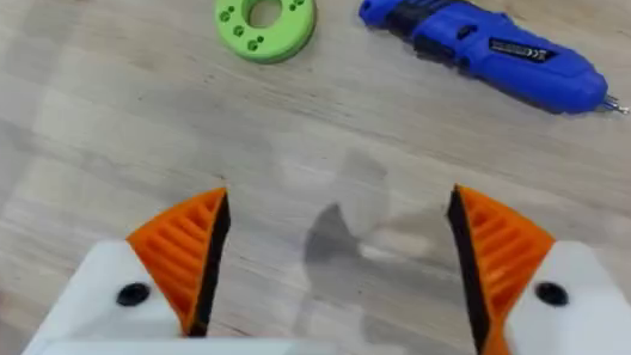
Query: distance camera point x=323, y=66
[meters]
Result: 0.399m
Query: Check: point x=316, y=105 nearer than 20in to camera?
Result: yes
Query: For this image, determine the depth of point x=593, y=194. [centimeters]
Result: 35.3cm
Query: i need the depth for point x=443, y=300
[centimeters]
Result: 36.6cm
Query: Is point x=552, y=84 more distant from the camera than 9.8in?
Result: yes
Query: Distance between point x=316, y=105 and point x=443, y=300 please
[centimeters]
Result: 20.3cm
